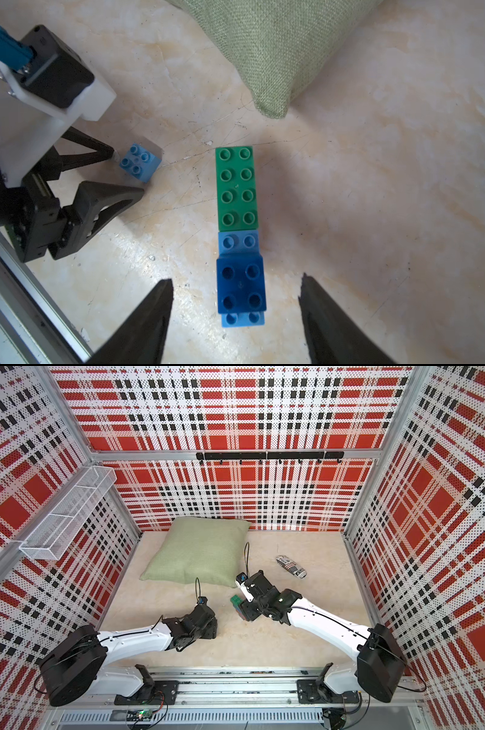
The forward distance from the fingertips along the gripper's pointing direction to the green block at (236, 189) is 8.4 cm.
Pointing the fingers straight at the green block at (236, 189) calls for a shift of 0.1 cm to the right and 0.6 cm up.
